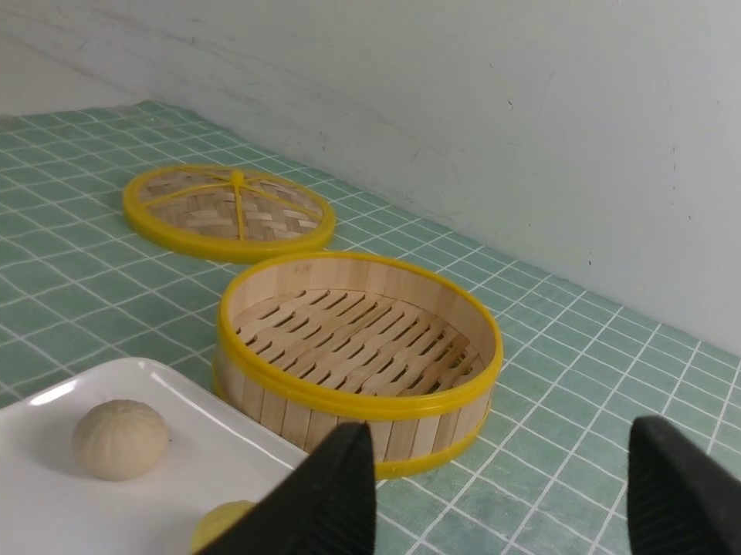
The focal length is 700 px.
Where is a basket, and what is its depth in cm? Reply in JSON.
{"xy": [357, 400], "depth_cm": 46.5}
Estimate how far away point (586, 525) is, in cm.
50.8
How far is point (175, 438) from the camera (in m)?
0.477
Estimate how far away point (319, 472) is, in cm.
9.6
